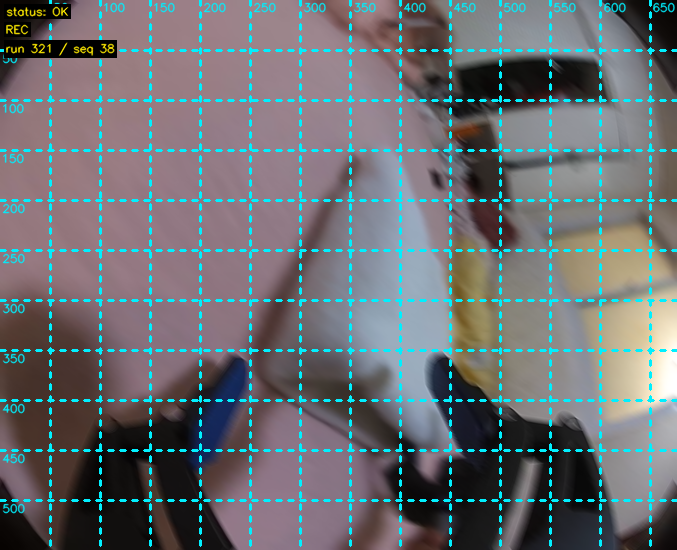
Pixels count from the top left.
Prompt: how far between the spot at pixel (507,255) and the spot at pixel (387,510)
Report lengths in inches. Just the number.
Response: 53.0

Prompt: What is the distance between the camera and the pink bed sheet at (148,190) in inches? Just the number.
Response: 4.1

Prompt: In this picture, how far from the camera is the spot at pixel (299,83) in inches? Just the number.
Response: 9.1

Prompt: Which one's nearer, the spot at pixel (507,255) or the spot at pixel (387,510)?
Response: spot at pixel (387,510)

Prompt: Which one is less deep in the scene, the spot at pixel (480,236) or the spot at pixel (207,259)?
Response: spot at pixel (207,259)

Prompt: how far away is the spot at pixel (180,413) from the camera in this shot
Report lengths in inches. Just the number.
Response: 2.7

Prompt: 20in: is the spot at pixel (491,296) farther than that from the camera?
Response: yes

